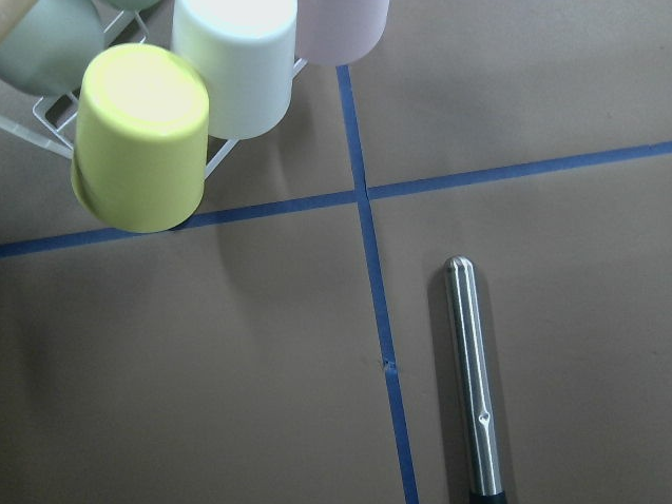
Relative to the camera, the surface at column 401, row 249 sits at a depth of 381 mm.
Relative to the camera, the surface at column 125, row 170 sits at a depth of 241 mm.
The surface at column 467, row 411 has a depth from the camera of 362 mm.
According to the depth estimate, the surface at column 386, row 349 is 377 mm from the camera.
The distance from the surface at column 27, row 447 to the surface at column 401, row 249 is 321 mm.
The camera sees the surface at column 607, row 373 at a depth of 379 mm.
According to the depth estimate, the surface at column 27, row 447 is 368 mm from the camera.
